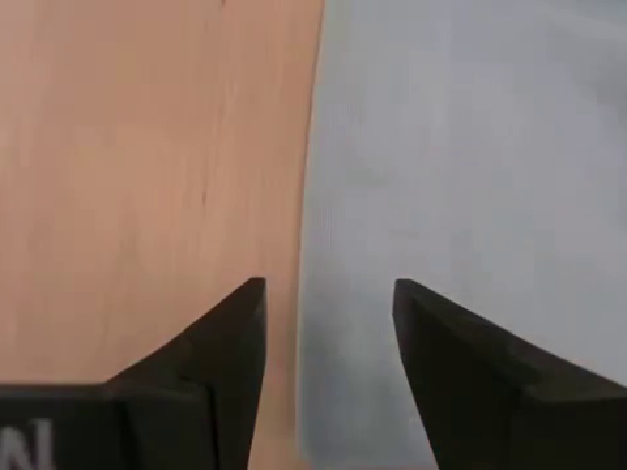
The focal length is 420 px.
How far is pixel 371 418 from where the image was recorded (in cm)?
12.9

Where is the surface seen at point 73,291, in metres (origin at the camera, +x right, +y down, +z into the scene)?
(-0.076, 0.018, 0.129)

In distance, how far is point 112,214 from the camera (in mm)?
136

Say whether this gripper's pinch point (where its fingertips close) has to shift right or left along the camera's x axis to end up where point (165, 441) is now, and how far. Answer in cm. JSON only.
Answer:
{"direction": "left", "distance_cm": 2.2}

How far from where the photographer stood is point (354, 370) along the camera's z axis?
13.2 cm

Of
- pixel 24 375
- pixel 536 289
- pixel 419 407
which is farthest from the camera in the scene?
pixel 536 289

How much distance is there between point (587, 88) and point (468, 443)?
0.492 ft

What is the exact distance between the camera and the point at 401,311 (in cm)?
10.1

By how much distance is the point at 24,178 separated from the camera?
13.6cm

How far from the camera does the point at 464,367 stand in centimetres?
7.5

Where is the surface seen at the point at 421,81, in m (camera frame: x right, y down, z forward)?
(0.040, -0.057, 0.160)

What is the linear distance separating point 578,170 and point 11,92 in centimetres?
20.4

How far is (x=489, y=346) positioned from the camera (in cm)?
7.2

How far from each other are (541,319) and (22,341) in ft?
0.541

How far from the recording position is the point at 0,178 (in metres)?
0.135

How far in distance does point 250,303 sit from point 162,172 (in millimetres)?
67

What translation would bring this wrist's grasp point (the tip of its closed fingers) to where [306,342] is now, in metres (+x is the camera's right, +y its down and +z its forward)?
(-0.005, 0.015, 0.023)

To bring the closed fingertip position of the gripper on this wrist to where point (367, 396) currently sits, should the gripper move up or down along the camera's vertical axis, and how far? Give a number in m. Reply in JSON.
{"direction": "down", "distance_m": 0.030}

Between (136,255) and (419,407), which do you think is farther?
(136,255)

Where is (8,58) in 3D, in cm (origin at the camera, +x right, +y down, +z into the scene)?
(-11.2, -6.5, 14.6)

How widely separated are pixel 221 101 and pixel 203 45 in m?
0.025

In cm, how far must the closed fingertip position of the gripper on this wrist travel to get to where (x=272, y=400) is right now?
3.9

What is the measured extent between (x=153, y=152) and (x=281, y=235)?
2.09 inches

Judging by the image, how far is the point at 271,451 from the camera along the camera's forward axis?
12.4 cm

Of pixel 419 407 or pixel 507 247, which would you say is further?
pixel 507 247

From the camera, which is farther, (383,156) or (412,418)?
(383,156)

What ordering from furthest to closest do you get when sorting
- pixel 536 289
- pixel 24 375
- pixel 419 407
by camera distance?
pixel 536 289 > pixel 24 375 > pixel 419 407
